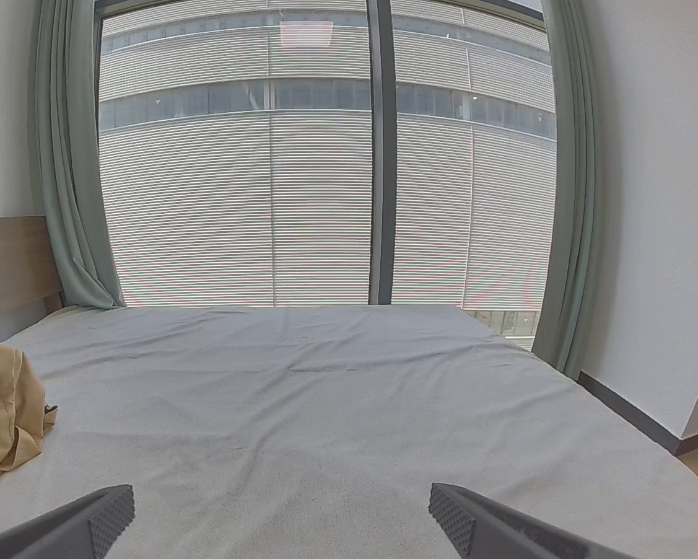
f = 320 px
what is the distance from camera to the spot at pixel [233, 174] minus the distance to the spot at pixel [440, 452]
Report lengths in metres. Round it. Use a full sentence.

Depth-wise, the spot at pixel [233, 174] exceeds the spot at pixel [440, 452] by 0.9 m.

what is the distance from camera to the spot at pixel [517, 173] minus the distance to the spot at pixel [176, 372]
Report lengths in metres. Round it. Use a full sentence.

Depth-wise, the spot at pixel [517, 173] exceeds the spot at pixel [176, 372] by 0.9 m.

what is the distance from camera to the spot at pixel [449, 105] minus the distance to the spot at pixel [30, 377]
Report lengths in metres. Round it. Use a full sentence.

Depth-wise, the spot at pixel [449, 105] exceeds the spot at pixel [30, 377] by 1.1 m.

Q: distance between the spot at pixel [233, 174] and the spot at pixel [449, 105] in metres? Round it. Use a full sentence.

The 3D distance between the spot at pixel [233, 174] and the spot at pixel [449, 105] comes to 1.1 m.

How far does the camera sit from the spot at pixel [151, 249] in metres? Round it. Use a full sentence.

The spot at pixel [151, 249] has a depth from the camera of 1.4 m.

Measure how far the spot at pixel [151, 249] and the spot at pixel [176, 372] are from each other. Report lengths in metres. Round it. Use a full sentence.

The 3D distance between the spot at pixel [151, 249] and the spot at pixel [176, 372] comes to 0.9 m.

